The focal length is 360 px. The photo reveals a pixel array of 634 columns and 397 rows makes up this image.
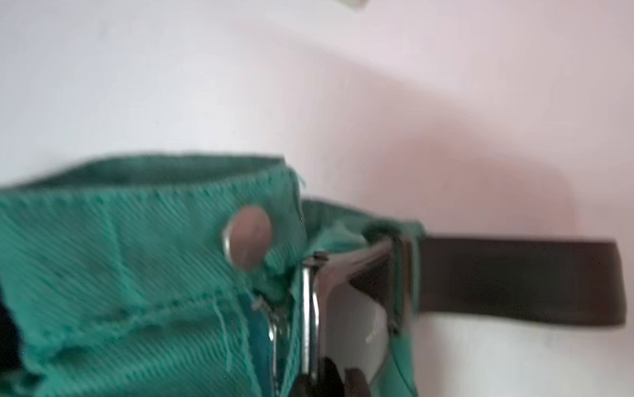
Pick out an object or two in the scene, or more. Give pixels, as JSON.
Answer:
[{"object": "buckle", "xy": [310, 310]}]

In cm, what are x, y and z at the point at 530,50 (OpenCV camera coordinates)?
(14.6, -9.4, 23.5)

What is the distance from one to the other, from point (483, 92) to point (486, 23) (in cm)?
5.2

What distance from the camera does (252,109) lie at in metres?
0.262

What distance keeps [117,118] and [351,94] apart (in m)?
0.181

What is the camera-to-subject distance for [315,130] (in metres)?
0.249

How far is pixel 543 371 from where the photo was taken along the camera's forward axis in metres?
0.191

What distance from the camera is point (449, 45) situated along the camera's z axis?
247mm

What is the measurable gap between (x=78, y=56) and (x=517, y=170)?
1.146 ft

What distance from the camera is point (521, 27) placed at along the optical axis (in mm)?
241

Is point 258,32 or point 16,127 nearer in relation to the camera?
point 258,32

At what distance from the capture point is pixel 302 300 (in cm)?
8.7

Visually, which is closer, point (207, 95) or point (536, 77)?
point (536, 77)

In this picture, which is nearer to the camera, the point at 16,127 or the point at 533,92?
the point at 533,92

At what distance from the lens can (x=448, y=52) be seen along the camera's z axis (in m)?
0.246

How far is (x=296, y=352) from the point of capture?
87 millimetres

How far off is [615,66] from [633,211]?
0.091 metres

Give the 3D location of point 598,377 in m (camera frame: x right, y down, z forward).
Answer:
(0.149, 0.088, 0.186)
